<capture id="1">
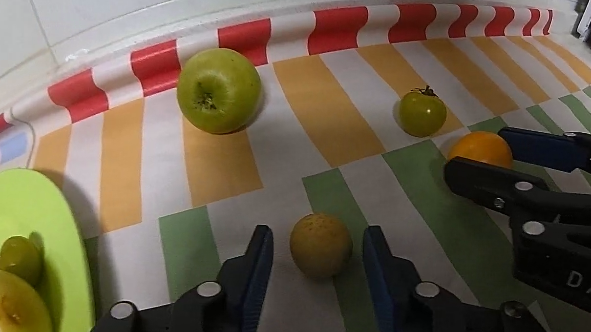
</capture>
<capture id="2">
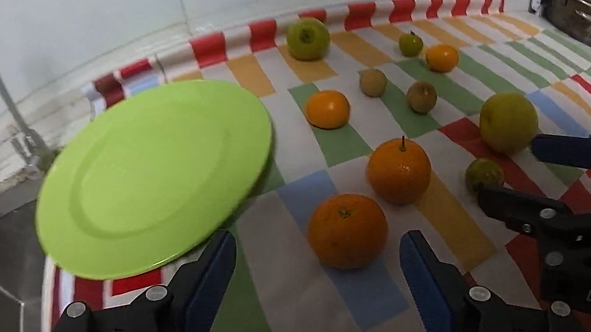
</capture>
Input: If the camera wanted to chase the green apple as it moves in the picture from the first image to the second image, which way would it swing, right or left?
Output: Right
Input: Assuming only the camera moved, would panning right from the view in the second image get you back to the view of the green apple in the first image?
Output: Yes
